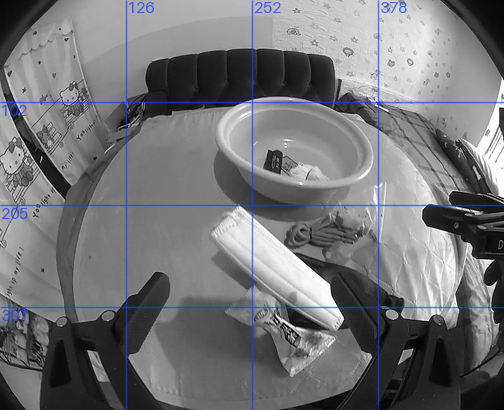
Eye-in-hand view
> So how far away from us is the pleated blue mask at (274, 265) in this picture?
19.0 cm
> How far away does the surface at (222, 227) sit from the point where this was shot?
19.4 cm
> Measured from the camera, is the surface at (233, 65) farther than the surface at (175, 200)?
yep
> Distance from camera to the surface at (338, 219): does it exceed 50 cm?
nope
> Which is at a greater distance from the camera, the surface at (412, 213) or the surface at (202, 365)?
the surface at (412, 213)
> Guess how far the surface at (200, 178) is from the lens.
35.7 cm
